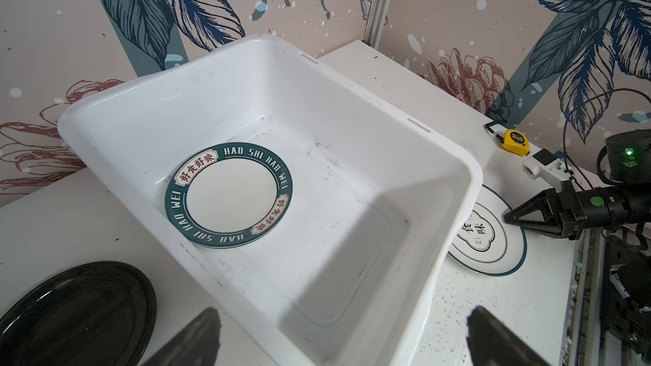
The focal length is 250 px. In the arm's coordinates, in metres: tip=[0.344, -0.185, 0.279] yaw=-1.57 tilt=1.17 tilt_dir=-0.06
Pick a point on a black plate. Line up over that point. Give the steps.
Black plate: at (66, 343)
Where the gripper would land: (317, 361)
Error right in the picture ~ -0.263 m
Error up in the picture ~ 0.026 m
Picture right, in the arm's axes = (cos(yaw), sin(yaw)) = (cos(-1.57), sin(-1.57)) = (0.001, -1.000)
Picture up, in the arm's axes = (-sin(yaw), cos(yaw)) = (1.000, 0.001)
Move = error right * picture right + error up * picture up = -0.263 * (0.001, -1.000) + 0.026 * (1.000, 0.001) = (0.026, 0.263) m
Goal = tip + move = (0.344, -0.185) + (0.026, 0.263) = (0.370, 0.078) m
Length of the move = sqrt(0.026**2 + 0.263**2) = 0.264 m
Already lined up (within 0.02 m)? 0.264 >= 0.02, so no
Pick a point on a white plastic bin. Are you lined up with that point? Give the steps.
White plastic bin: at (326, 289)
Where the gripper would land: (317, 361)
Error right in the picture ~ 0.017 m
Error up in the picture ~ 0.092 m
Picture right, in the arm's axes = (cos(yaw), sin(yaw)) = (cos(-1.57), sin(-1.57)) = (0.001, -1.000)
Picture up, in the arm's axes = (-sin(yaw), cos(yaw)) = (1.000, 0.001)
Move = error right * picture right + error up * picture up = 0.017 * (0.001, -1.000) + 0.092 * (1.000, 0.001) = (0.092, -0.017) m
Goal = tip + move = (0.344, -0.185) + (0.092, -0.017) = (0.436, -0.202) m
Length of the move = sqrt(0.092**2 + (-0.017)**2) = 0.094 m
Lined up (within 0.02 m)? 0.094 >= 0.02, so no
